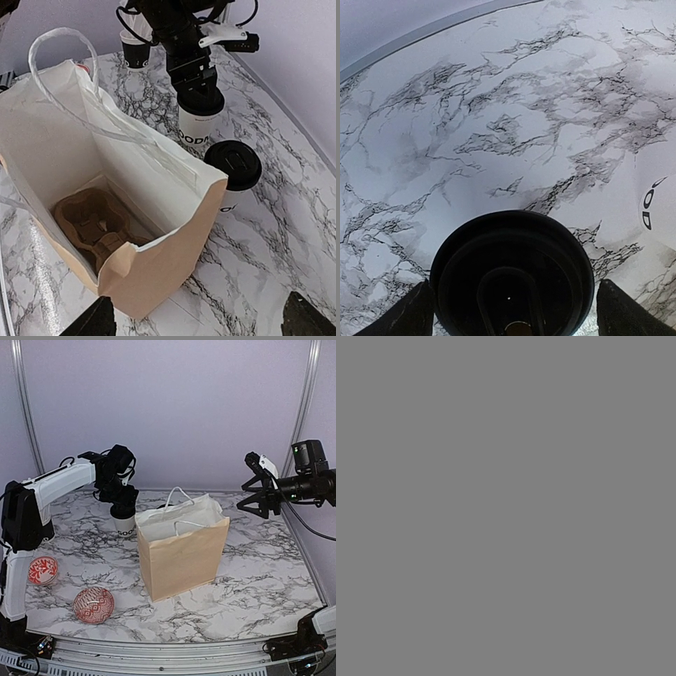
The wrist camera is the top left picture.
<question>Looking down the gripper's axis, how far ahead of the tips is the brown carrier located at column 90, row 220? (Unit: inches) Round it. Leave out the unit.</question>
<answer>11</answer>
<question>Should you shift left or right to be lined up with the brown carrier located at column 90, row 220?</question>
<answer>left</answer>
